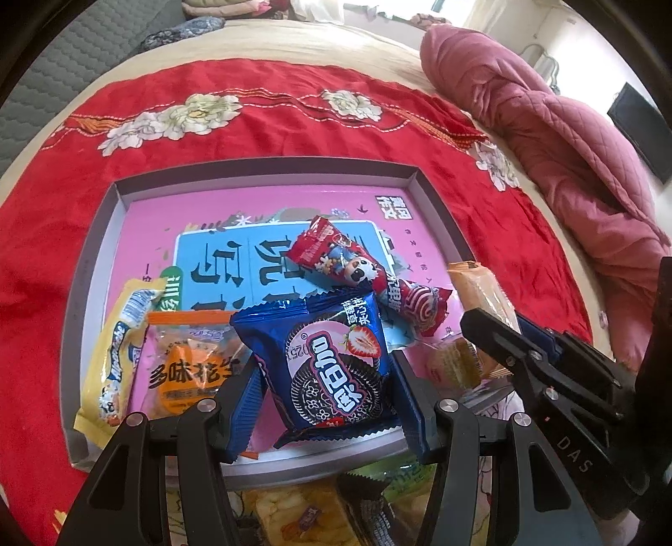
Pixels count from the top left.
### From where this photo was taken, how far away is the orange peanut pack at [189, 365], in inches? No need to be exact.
roughly 4 inches

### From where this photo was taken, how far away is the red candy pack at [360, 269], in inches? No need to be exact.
roughly 7 inches

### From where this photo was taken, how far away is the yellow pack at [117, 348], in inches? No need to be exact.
roughly 4 inches

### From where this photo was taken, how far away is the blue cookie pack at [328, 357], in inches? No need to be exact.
roughly 4 inches

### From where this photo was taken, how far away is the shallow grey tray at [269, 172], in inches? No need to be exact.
roughly 8 inches

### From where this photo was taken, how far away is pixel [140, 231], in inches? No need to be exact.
roughly 7 inches

